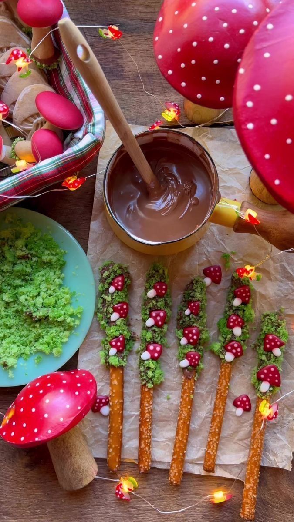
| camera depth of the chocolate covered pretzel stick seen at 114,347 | 62.8 cm |
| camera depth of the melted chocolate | 61.6 cm |
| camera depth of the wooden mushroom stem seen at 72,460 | 60.2 cm |
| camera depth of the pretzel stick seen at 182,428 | 62.5 cm |
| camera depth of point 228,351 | 63.1 cm |
